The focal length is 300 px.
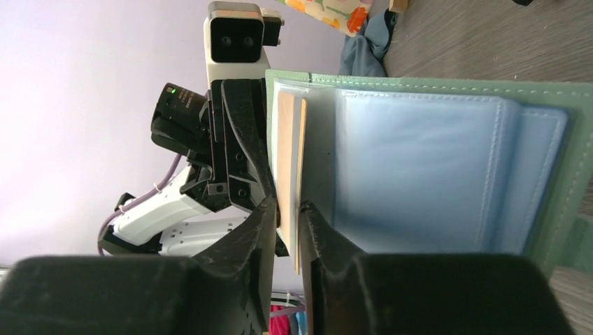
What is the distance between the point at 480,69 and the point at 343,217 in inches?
9.03

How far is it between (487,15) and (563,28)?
0.085m

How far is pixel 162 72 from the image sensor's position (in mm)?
732

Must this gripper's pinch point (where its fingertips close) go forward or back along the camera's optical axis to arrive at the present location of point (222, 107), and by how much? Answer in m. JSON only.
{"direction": "forward", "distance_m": 0.085}

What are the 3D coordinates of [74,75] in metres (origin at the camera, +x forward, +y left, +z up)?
(0.706, 0.515, 0.226)

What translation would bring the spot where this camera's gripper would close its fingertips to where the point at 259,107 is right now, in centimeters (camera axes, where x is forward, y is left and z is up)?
(7.9, 2.2, 6.7)

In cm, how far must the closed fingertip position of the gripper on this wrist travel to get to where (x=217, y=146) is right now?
12.8

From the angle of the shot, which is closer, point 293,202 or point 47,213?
point 293,202

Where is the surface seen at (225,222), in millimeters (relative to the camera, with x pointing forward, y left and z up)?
(499, 111, -85)

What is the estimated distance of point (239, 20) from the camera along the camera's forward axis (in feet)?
0.728

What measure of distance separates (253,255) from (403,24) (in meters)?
0.467

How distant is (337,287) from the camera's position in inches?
1.82

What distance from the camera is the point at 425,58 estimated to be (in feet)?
1.214

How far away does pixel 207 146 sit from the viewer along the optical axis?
0.327 meters

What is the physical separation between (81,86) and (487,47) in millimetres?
812

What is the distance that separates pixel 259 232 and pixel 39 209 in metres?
0.861

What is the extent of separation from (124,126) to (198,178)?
48.5 centimetres

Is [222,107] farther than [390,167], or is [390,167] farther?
[222,107]

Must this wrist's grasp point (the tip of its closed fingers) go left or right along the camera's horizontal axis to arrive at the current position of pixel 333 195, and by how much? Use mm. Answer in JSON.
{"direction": "right", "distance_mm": 22}

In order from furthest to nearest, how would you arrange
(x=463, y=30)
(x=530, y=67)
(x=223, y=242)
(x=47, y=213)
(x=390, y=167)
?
1. (x=47, y=213)
2. (x=463, y=30)
3. (x=530, y=67)
4. (x=390, y=167)
5. (x=223, y=242)

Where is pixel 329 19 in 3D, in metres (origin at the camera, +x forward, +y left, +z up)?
(0.410, -0.049, 0.207)

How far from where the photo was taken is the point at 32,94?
69.6 cm

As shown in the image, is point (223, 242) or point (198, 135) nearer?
point (223, 242)

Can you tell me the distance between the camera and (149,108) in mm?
731

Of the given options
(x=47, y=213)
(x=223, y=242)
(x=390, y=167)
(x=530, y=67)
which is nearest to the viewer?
(x=223, y=242)

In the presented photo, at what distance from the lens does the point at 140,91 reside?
728 millimetres

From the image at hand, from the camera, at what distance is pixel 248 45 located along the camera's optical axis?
24.0cm
